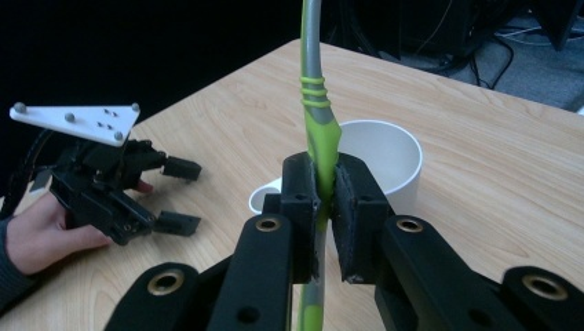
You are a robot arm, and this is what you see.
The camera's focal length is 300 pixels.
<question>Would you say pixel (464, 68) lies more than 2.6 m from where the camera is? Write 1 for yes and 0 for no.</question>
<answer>0</answer>
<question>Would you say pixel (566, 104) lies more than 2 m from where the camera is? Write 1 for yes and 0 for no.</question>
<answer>0</answer>
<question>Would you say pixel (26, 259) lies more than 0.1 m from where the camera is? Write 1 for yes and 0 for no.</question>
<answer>1</answer>
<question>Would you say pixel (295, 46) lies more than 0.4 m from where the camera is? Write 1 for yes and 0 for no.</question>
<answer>1</answer>
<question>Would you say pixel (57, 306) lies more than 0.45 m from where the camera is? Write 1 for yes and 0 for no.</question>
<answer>0</answer>
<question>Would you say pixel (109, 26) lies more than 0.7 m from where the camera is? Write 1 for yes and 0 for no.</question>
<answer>1</answer>
